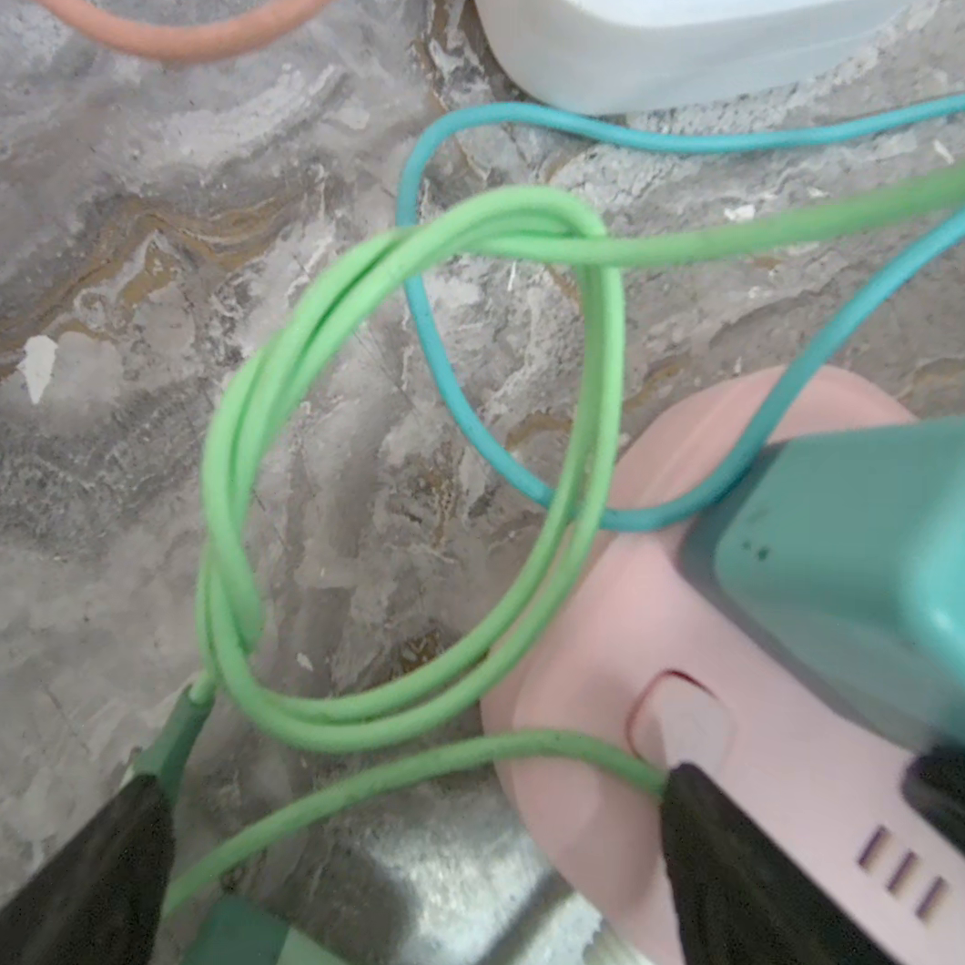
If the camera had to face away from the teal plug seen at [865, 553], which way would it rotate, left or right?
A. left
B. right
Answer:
A
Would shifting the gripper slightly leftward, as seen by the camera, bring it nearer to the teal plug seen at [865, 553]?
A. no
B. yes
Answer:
A
